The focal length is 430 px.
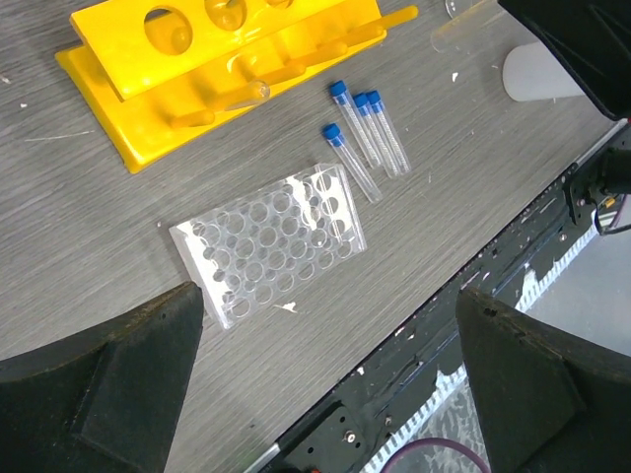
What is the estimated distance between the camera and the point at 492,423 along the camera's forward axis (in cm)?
11.2

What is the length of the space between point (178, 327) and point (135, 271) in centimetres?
18.8

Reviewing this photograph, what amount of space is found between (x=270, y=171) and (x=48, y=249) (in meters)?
0.16

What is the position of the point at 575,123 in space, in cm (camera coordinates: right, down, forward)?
(34.8, -15.1, 55.2)

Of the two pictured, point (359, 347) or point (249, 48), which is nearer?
point (249, 48)

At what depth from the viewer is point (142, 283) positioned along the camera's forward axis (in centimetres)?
30.0

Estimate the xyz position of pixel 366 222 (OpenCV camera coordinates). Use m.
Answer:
(0.048, -0.013, 0.395)

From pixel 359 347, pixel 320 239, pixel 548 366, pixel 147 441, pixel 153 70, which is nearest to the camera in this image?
pixel 548 366

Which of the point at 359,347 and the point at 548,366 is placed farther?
the point at 359,347

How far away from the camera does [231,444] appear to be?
0.36 metres

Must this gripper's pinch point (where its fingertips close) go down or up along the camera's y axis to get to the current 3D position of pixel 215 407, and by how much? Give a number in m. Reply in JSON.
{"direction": "down", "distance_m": 0.119}

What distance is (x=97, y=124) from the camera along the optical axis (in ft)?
0.89

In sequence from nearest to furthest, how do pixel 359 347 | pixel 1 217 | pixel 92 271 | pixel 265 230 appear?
1. pixel 1 217
2. pixel 92 271
3. pixel 265 230
4. pixel 359 347

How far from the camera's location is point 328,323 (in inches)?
15.38

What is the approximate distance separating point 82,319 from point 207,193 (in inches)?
4.62

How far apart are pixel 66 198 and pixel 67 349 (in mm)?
212

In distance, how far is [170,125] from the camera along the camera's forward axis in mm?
279

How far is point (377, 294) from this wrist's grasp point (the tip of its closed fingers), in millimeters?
274

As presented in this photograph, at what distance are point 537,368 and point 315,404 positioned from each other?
0.34 meters

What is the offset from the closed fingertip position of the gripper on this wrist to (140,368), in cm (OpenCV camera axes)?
(-4.6, 1.3, -4.6)

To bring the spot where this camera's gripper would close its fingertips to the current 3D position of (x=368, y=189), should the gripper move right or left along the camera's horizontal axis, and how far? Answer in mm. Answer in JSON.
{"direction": "right", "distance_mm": 44}

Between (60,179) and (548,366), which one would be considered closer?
(548,366)

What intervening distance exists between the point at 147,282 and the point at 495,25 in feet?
1.40

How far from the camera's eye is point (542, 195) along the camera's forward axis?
1.766 feet

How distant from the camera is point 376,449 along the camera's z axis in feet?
1.45

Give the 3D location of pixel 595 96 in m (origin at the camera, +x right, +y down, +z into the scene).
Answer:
(0.130, -0.065, 0.191)

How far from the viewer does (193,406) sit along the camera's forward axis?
13.17 inches
